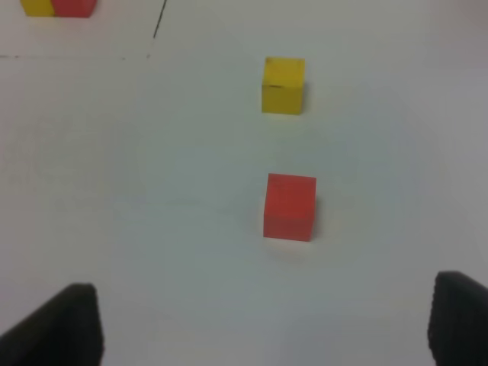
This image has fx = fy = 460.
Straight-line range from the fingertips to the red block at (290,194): 260 mm.
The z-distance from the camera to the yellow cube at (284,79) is 453 mm.
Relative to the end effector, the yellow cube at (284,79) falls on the right.
